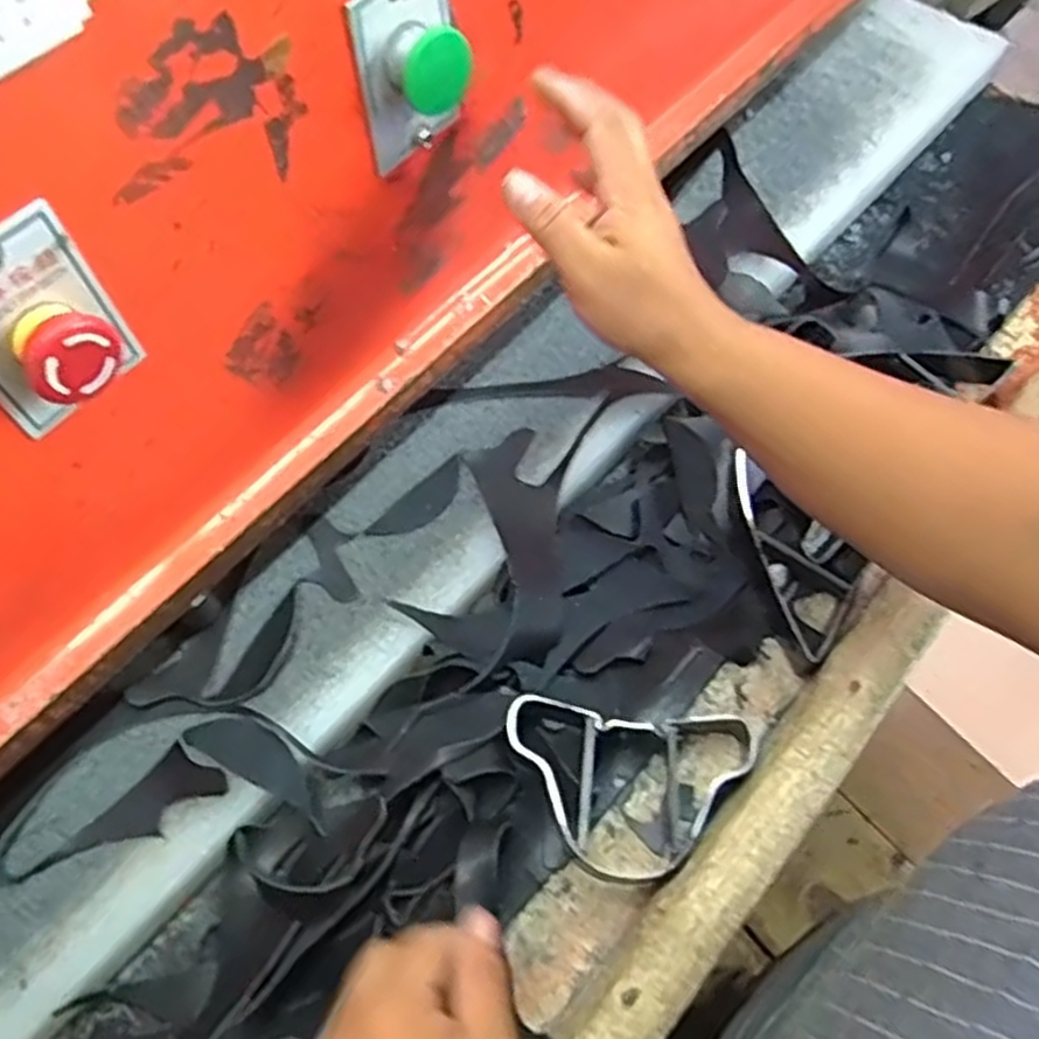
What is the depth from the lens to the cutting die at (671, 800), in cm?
48.0
